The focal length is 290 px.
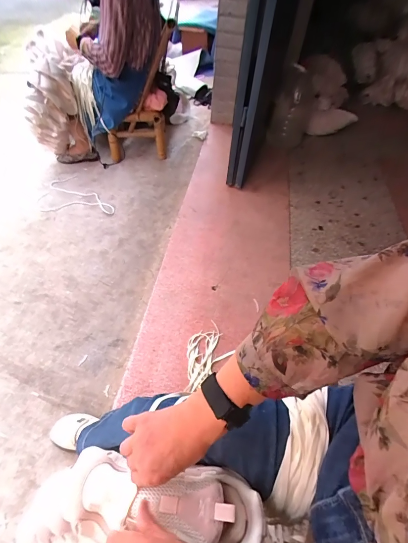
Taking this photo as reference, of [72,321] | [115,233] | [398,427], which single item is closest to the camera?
[398,427]

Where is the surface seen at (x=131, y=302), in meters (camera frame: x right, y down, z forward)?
(-0.260, 0.112, 1.054)

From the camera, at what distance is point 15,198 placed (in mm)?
1464

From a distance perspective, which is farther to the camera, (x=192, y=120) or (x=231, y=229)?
(x=192, y=120)

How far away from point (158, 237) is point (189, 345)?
54.7cm

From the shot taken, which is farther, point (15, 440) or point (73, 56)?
point (73, 56)

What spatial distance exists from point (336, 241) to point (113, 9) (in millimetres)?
1269

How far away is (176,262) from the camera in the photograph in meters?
1.16

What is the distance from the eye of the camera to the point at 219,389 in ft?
1.04

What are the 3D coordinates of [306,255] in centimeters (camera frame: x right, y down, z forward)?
(43.4, -6.8, 123.6)

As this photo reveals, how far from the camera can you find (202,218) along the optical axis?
1337 mm

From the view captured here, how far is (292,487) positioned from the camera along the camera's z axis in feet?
1.21

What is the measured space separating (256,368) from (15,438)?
0.82 m

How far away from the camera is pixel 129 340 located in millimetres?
962

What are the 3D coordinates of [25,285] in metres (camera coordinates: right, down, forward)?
(-0.680, 0.052, 1.111)

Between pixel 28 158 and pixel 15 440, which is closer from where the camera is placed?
pixel 15 440

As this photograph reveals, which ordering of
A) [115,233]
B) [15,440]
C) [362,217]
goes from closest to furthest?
[15,440]
[115,233]
[362,217]

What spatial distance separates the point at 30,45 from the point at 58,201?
2.481 feet

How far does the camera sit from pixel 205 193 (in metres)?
1.53

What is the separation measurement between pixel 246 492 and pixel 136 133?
5.300ft

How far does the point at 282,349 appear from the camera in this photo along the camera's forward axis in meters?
0.29

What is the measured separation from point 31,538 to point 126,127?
1.57 meters

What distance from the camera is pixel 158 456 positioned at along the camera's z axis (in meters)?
0.32
